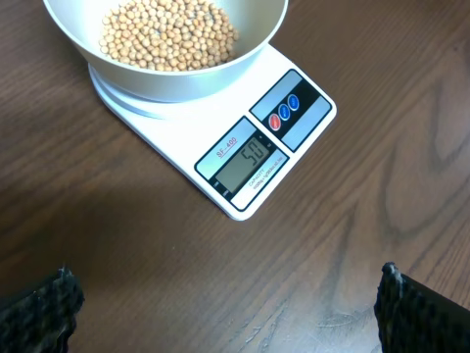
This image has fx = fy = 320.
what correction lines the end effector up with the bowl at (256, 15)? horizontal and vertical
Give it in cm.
2.0 to the right, then 7.6 up
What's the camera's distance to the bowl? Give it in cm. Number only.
25.7
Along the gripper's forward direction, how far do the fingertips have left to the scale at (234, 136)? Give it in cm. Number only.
19.0
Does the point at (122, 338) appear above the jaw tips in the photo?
no
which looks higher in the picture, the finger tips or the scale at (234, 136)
the scale at (234, 136)
